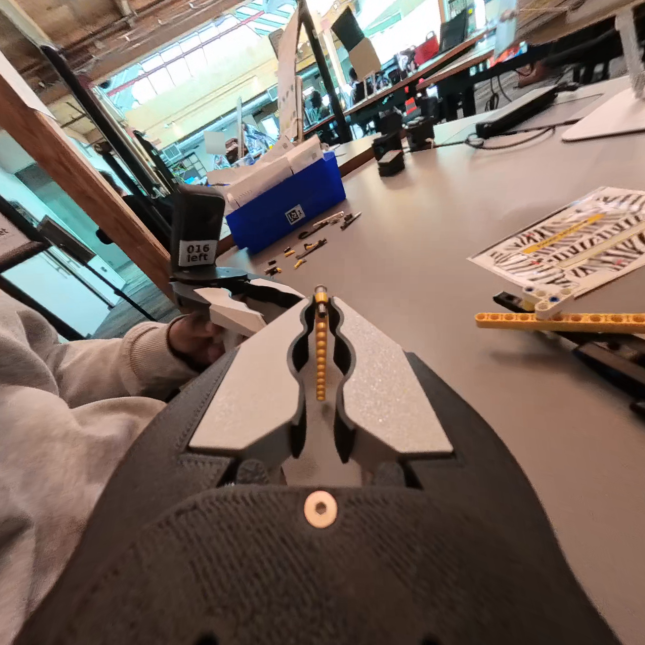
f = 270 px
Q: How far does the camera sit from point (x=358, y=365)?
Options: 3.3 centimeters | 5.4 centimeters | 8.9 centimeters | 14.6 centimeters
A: 8.9 centimeters
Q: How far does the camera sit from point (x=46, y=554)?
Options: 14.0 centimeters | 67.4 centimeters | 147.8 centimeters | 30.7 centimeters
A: 14.0 centimeters
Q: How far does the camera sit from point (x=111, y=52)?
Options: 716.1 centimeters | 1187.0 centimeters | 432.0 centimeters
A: 432.0 centimeters
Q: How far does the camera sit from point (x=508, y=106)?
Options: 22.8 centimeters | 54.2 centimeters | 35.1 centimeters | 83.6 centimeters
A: 54.2 centimeters
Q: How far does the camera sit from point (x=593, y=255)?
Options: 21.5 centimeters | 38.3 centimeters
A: 21.5 centimeters
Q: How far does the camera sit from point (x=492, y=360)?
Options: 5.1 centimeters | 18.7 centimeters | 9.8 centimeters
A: 18.7 centimeters
